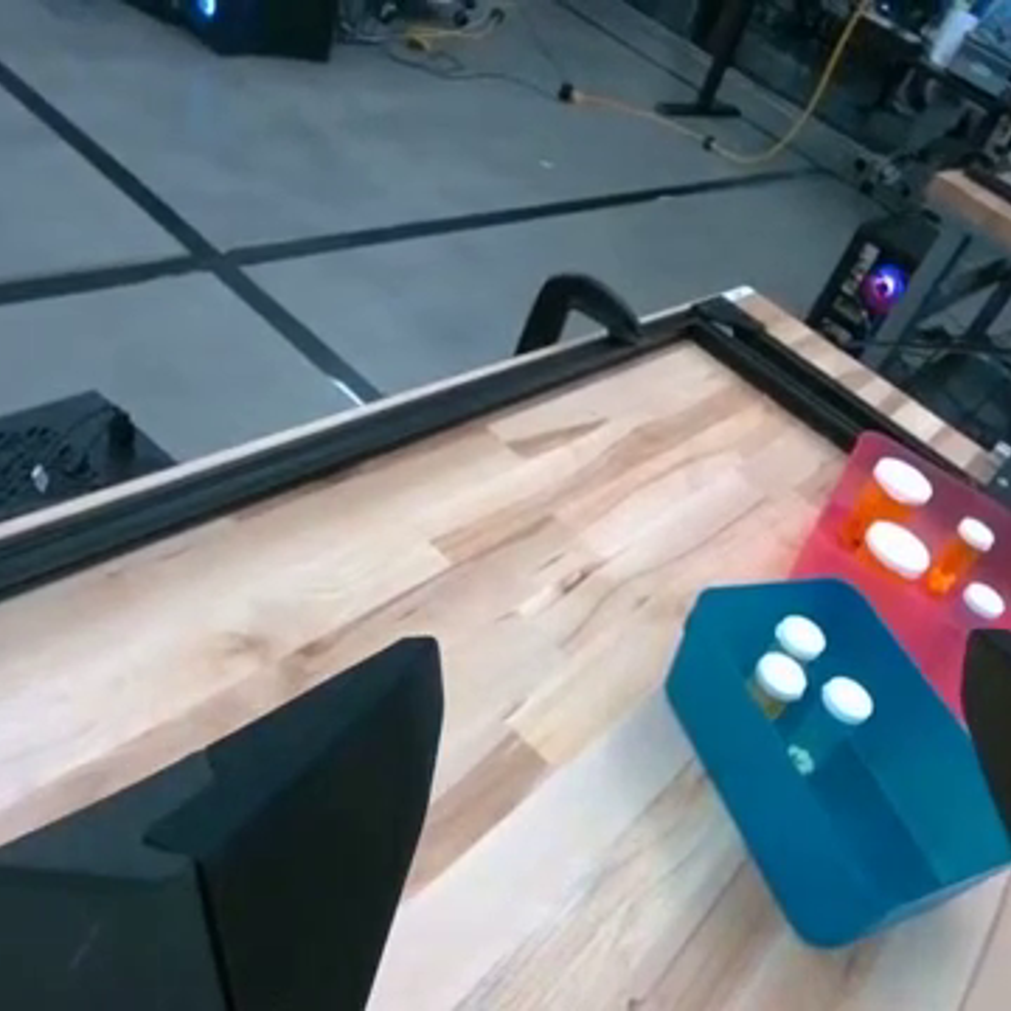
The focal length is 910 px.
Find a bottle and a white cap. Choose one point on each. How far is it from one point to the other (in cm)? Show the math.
Bottle: at (841, 714), depth ~ 48.4 cm
White cap: at (897, 549), depth ~ 61.1 cm
Gap in the image plane ~ 10.8 cm
Depth gap = 61.1 - 48.4 = 12.7 cm
Distance = sqrt(gap in the image plane**2 + depth gap**2) = sqrt(10.8**2 + 12.7**2) = 16.7 cm
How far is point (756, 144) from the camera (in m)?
4.752
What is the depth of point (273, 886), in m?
0.068
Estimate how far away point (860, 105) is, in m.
4.655
